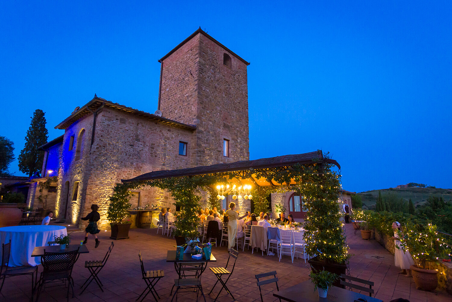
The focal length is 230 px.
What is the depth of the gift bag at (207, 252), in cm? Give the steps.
Opposite edges: (206, 244), (205, 259)
Actual size ≈ 24.5 cm
Size in the image = √((206 - 205)² + (259 - 244)²) = 15 px
Distance = focal length · actual size / size in the image = 230 · 24.5 / 15 = 375.7 cm
